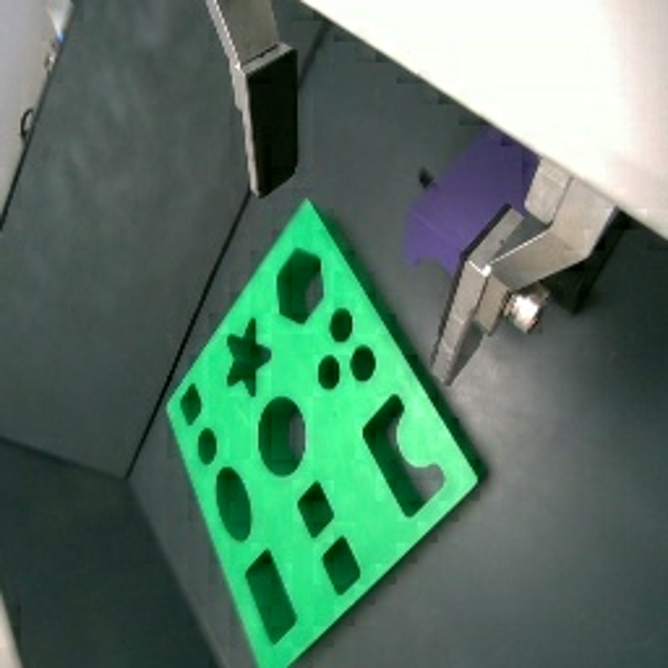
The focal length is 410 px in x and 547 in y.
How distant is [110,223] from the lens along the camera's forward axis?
446mm

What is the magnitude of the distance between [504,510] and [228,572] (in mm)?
246

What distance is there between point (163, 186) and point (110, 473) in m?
0.286

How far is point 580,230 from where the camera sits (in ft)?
0.306

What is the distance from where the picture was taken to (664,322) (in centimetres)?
27.6

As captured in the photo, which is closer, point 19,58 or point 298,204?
point 298,204

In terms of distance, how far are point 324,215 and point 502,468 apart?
0.746ft

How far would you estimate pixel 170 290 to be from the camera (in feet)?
1.571

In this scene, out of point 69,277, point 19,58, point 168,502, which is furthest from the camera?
point 19,58

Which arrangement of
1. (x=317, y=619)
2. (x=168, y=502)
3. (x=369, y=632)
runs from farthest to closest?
(x=168, y=502), (x=369, y=632), (x=317, y=619)

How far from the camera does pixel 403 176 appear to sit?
382mm

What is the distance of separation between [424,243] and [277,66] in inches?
4.88

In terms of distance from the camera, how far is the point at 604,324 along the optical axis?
0.293 metres

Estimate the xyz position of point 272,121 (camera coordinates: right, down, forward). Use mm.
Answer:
(-21, -64, 163)

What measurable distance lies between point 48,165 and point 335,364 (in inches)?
13.26

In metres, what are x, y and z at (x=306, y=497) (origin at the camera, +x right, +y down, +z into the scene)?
(-0.017, 0.105, 0.356)

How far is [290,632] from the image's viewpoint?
1.115ft

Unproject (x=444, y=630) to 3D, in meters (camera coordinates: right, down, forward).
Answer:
(0.096, 0.178, 0.327)

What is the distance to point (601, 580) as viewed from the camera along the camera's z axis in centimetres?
28.0

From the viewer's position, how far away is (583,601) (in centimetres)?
28.4

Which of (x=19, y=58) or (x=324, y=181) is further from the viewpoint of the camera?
(x=19, y=58)

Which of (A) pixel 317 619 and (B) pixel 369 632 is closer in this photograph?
(A) pixel 317 619

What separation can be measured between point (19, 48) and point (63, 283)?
1.524 ft
